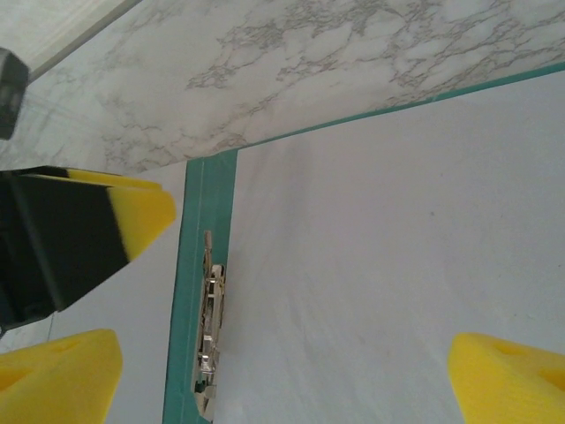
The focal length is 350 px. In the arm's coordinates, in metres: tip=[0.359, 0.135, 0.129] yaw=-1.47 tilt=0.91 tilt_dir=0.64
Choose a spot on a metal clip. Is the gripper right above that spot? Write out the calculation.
Metal clip: at (207, 357)
Going straight down, the gripper lands at: (405, 338)
Error right in the picture ≈ -0.142 m
Error up in the picture ≈ -0.015 m
Picture right, in the arm's axes = (cos(yaw), sin(yaw)) = (cos(-1.47), sin(-1.47)) = (0.101, -0.995)
Picture up, in the arm's axes = (-sin(yaw), cos(yaw)) = (0.995, 0.101)
Move = error right × picture right + error up × picture up = -0.142 × (0.101, -0.995) + (-0.015) × (0.995, 0.101) = (-0.029, 0.140) m
New position = tip + move = (0.359, 0.135) + (-0.029, 0.140) = (0.330, 0.275) m
Length of the move = √((-0.029)² + 0.140²) = 0.143 m
Lined up (within 0.02 m)? 0.143 ≥ 0.02, so no
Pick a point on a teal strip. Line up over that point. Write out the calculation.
Teal strip: at (210, 176)
Going straight down, the gripper lands at: (405, 338)
Error right in the picture ≈ -0.148 m
Error up in the picture ≈ 0.129 m
Picture right, in the arm's axes = (cos(yaw), sin(yaw)) = (cos(-1.47), sin(-1.47)) = (0.101, -0.995)
Picture up, in the arm's axes = (-sin(yaw), cos(yaw)) = (0.995, 0.101)
Move = error right × picture right + error up × picture up = -0.148 × (0.101, -0.995) + 0.129 × (0.995, 0.101) = (0.113, 0.160) m
New position = tip + move = (0.359, 0.135) + (0.113, 0.160) = (0.472, 0.295) m
Length of the move = √(0.113² + 0.160²) = 0.196 m
Lined up to begin with (within 0.02 m)? 0.196 ≥ 0.02, so no
